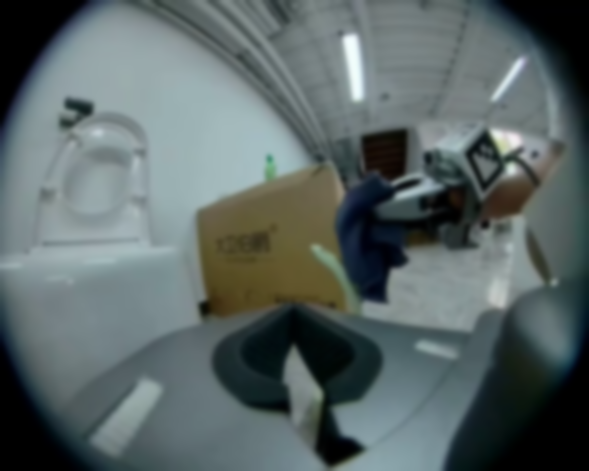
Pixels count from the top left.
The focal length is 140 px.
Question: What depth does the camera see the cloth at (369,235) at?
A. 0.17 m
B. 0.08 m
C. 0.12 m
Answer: A

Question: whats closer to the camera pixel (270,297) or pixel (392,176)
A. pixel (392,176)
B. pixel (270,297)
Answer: B

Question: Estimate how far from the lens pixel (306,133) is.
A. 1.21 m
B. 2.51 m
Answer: B

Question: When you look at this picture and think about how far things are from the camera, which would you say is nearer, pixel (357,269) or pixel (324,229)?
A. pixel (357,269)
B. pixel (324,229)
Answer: A

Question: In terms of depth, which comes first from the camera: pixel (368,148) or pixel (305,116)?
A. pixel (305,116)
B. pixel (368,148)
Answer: A

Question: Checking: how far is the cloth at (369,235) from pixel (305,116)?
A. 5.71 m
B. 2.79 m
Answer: B

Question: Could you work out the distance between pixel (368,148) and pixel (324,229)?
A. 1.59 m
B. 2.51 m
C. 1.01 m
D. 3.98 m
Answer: D

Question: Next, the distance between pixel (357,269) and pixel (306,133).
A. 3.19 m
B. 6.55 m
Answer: A

